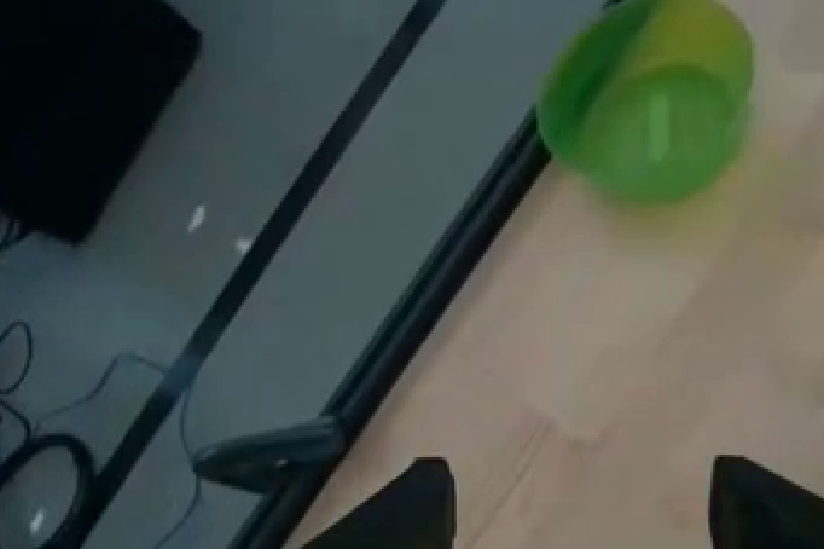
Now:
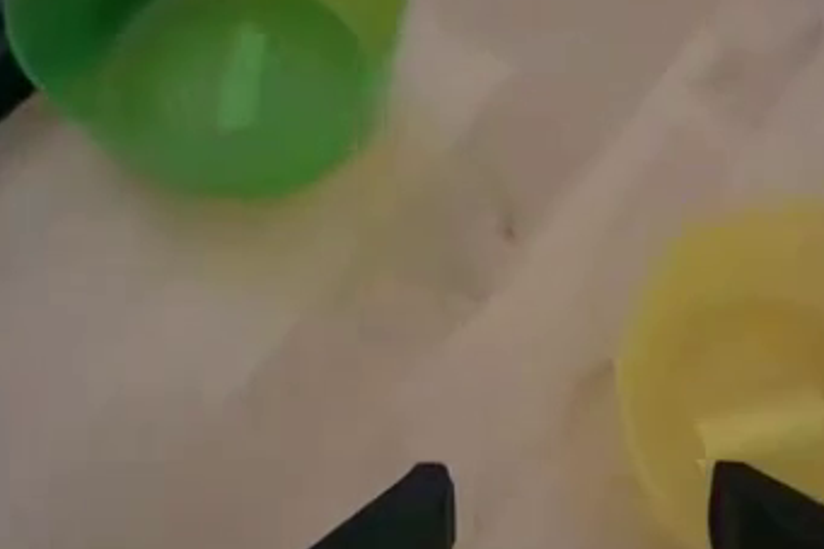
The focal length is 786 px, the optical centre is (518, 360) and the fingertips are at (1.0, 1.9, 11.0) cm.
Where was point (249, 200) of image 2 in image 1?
[670, 201]
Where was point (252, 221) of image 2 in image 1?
[673, 214]
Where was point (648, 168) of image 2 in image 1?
out of view
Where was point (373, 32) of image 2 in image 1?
[736, 79]
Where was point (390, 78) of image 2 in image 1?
[749, 107]
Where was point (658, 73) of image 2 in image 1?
out of view
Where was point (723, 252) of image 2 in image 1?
out of view
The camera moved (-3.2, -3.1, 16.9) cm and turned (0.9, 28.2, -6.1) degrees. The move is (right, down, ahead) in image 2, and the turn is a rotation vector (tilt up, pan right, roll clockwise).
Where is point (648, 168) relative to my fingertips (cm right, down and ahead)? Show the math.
In image 1: out of view, so can't triangulate
Depth ≈ 28.3 cm
Right of the camera = (x - centre x) * depth / focal length = (648 - 518) * 28.3 / 786 = 4.7 cm
Down from the camera = (y - centre y) * depth / focal length = (168 - 360) * 28.3 / 786 = -6.9 cm
From the fingertips = (right, down, depth) - fingertips = (4.7, -6.9, 28.3) - (1.0, 1.9, 11.0) = (3.7, -8.8, 17.3) cm
Between the fingers? no
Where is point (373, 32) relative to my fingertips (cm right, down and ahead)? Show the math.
In image 1: (736, 79)
Lens distortion: small
With the camera's turn undone = (736, 79) rotated by (-0.9, -28.2, 6.1) degrees = (369, 102)
Parallax in y = 102 - 32 = 70 px
Pixels from centre = 102 - 360 = -258 px
Depth = (focal length * move down - pixels from centre * move ahead) / parallax = (786 * (-3.1) - (-258) * 16.9) / 70 = (-2436.6 - (-4360.2)) / 70 = 1923.6 / 70 = 27.5 cm
Right of the camera = (x - centre x) * depth / focal length = (373 - 518) * 27.5 / 786 = -5.1 cm
Down from the camera = (y - centre y) * depth / focal length = (32 - 360) * 27.5 / 786 = -11.5 cm
From the fingertips = (right, down, depth) - fingertips = (-5.1, -11.5, 27.5) - (1.0, 1.9, 11.0) = (-6.1, -13.4, 16.5) cm
Between the fingers? no
